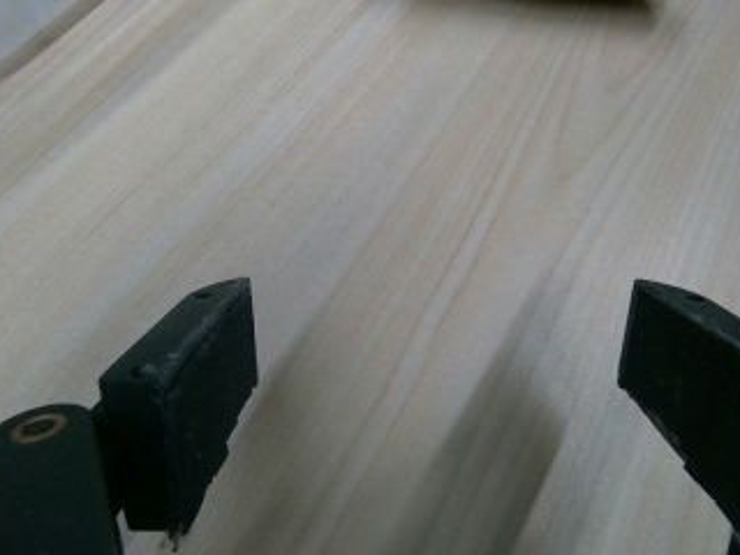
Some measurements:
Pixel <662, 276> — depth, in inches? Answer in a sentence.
Pixel <662, 276> has a depth from the camera of 5.3 inches.
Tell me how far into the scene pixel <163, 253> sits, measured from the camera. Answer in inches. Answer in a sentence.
The range from the camera to pixel <163, 253> is 5.0 inches.
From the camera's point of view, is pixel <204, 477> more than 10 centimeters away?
nope
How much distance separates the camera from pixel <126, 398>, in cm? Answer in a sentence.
The distance from the camera to pixel <126, 398> is 6.3 centimeters.
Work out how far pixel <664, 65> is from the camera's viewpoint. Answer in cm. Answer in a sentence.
Pixel <664, 65> lies at roughly 16.1 centimeters from the camera.
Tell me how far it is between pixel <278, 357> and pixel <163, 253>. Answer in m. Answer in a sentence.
Pixel <278, 357> and pixel <163, 253> sit about 0.040 meters from each other.
